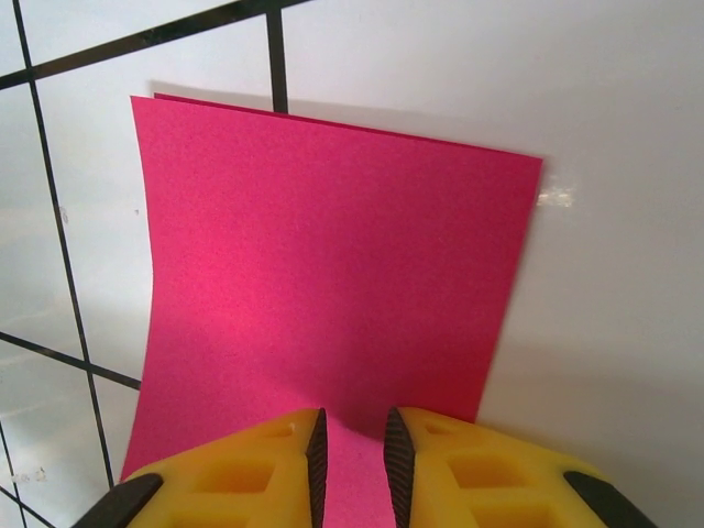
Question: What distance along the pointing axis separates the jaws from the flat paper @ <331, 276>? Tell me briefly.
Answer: 1.4 centimeters from the fingertips.

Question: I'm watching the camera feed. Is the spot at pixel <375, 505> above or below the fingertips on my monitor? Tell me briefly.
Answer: In the 2D image, the spot at pixel <375, 505> is below the fingertips.

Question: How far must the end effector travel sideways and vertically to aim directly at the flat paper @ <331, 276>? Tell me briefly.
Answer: About 0.6 centimeters to the left and 2.9 centimeters up.

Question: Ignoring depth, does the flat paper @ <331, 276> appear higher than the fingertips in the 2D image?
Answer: Yes.

